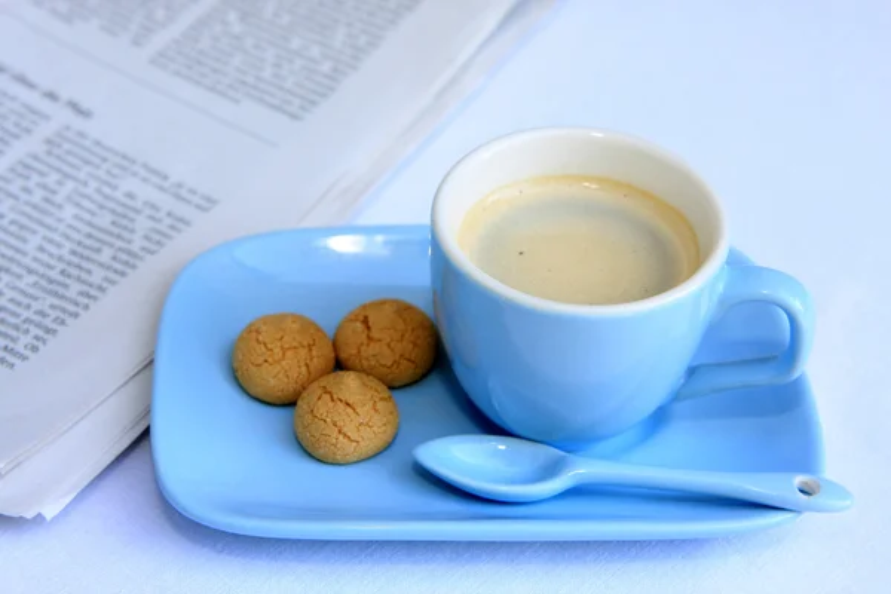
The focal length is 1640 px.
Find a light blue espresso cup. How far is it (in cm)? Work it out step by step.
Location: (594, 342)
Opposite edges: (431, 265), (808, 351)
Size in pixels = √((808 − 431)² + (351 − 265)²) = 387 px
True size ≈ 9.9 cm
Depth = focal length × true size / size in pixels = 1640 × 9.9 / 387 = 42.0 cm
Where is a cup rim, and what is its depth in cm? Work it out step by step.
Location: (576, 308)
Opposite edges: (431, 210), (728, 248)
Size in pixels = √((728 − 431)² + (248 − 210)²) = 299 px
True size ≈ 7.4 cm
Depth = focal length × true size / size in pixels = 1640 × 7.4 / 299 = 40.6 cm
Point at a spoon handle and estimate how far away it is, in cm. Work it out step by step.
Location: (720, 483)
Opposite edges: (566, 468), (851, 498)
Size in pixels = √((851 − 566)² + (498 − 468)²) = 287 px
True size ≈ 7.1 cm
Depth = focal length × true size / size in pixels = 1640 × 7.1 / 287 = 40.6 cm
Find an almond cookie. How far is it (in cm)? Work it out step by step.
Location: (281, 357)
Opposite edges: (235, 373), (330, 339)
Size in pixels = √((330 − 235)² + (373 − 339)²) = 101 px
True size ≈ 2.8 cm
Depth = focal length × true size / size in pixels = 1640 × 2.8 / 101 = 45.5 cm
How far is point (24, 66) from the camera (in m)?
0.588
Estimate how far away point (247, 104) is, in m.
0.578
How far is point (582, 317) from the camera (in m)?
0.395
